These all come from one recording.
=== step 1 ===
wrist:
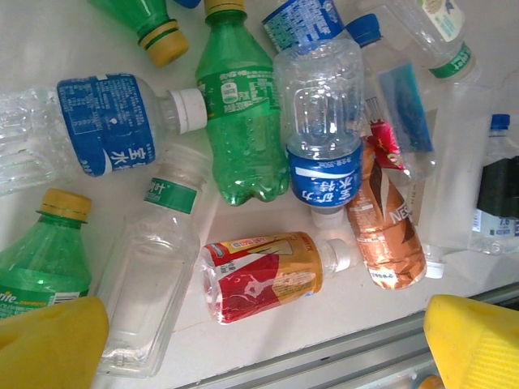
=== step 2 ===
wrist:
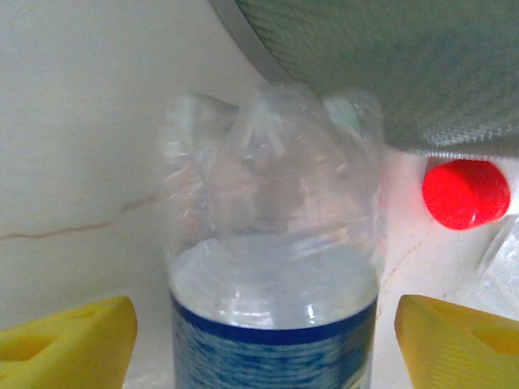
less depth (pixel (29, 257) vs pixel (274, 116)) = pixel (29, 257)
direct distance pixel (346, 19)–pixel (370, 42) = 0.8 cm
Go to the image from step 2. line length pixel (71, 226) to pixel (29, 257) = 1.4 cm
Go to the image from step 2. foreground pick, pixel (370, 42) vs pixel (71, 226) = pixel (370, 42)
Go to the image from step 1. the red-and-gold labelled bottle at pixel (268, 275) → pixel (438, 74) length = 28.5 cm
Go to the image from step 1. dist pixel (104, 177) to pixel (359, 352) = 33.2 cm
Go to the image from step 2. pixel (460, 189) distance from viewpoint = 13.0 cm
